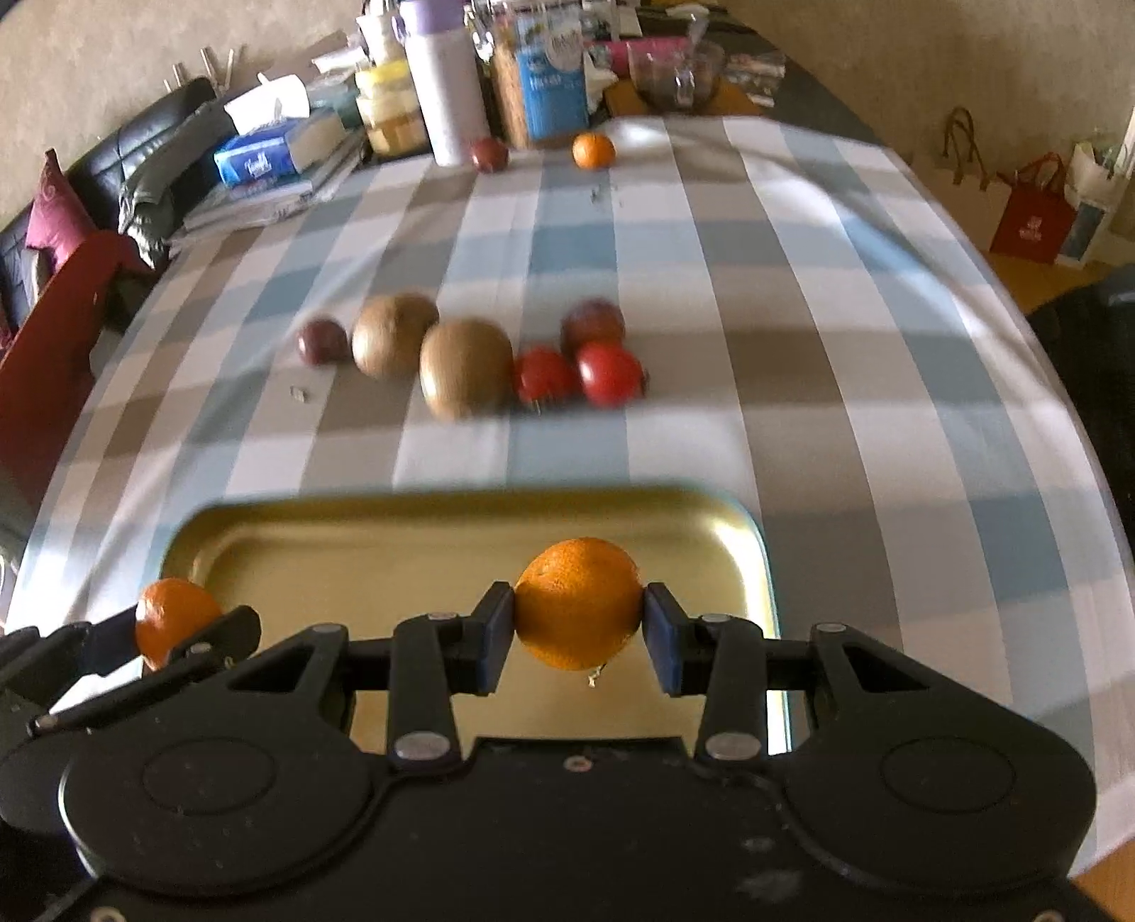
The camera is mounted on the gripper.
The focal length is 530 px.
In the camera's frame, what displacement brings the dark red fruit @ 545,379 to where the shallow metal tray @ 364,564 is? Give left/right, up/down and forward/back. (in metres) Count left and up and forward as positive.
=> [0.091, -0.095, -0.024]
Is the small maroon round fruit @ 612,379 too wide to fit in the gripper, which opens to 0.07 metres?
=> No.
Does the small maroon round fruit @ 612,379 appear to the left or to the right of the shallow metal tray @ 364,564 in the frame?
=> right
